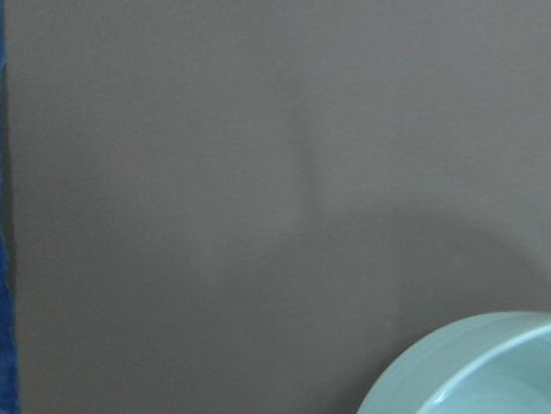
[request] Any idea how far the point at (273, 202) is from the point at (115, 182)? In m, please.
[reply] 0.048
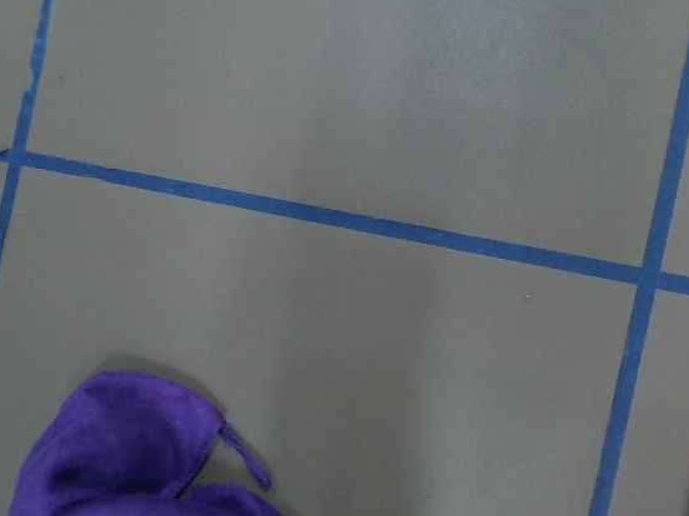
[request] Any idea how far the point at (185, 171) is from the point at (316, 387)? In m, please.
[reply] 0.160
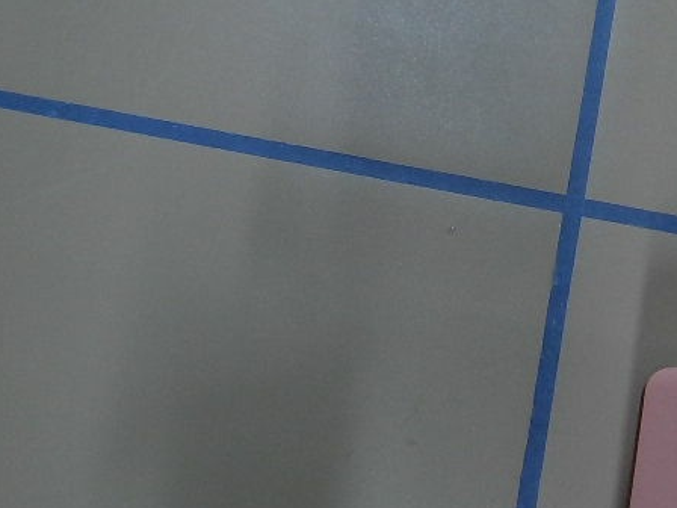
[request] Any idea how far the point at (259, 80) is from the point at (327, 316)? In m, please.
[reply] 0.137
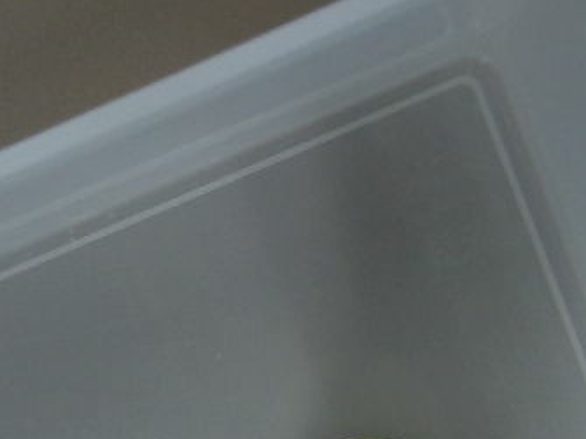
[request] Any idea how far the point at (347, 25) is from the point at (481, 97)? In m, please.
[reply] 0.112
